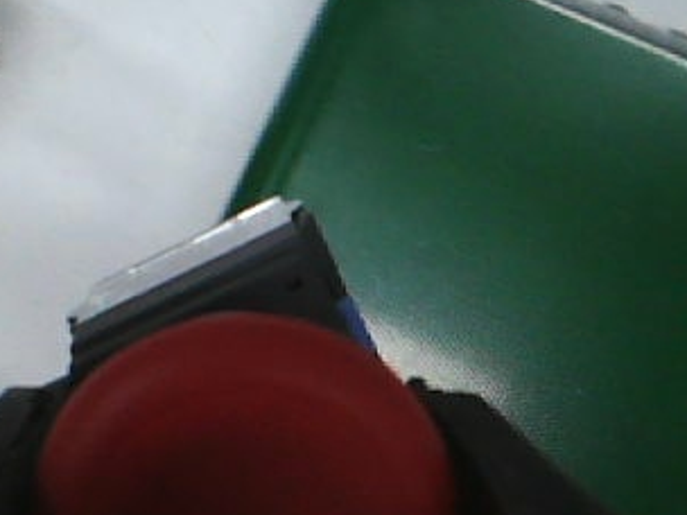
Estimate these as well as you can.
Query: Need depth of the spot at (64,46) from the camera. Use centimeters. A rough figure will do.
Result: Estimated at 29 cm.
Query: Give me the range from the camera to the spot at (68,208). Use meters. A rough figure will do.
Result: Around 0.29 m.
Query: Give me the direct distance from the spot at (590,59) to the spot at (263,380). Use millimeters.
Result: I'd say 153 mm.
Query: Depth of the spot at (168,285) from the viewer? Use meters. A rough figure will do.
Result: Approximately 0.14 m.
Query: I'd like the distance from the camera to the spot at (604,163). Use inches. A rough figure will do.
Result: The depth is 9 in.
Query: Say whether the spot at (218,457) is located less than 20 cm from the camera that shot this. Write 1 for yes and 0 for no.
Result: 1
